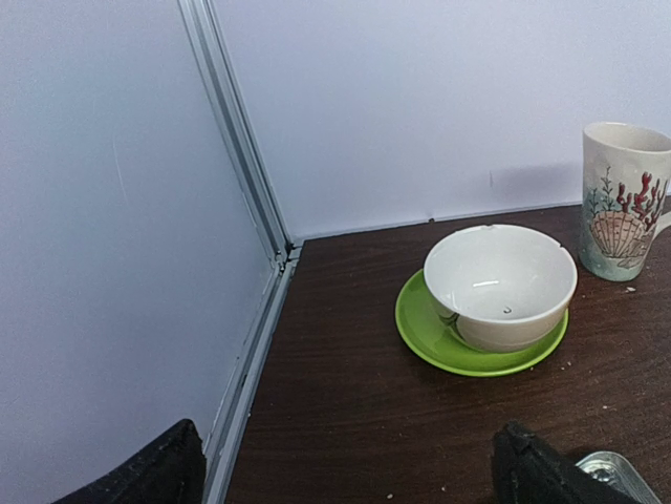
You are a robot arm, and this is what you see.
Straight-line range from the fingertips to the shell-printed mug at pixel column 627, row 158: 289 mm.
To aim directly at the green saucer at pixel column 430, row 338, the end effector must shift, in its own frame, down.
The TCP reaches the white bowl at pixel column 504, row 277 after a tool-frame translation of 138 mm to the right, 45 mm down and 196 mm forward.
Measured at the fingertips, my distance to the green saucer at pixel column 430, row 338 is 200 mm.
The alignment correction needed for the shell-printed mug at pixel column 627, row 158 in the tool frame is 224 mm to the right and 76 mm up.
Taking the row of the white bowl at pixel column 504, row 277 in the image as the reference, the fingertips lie below it.
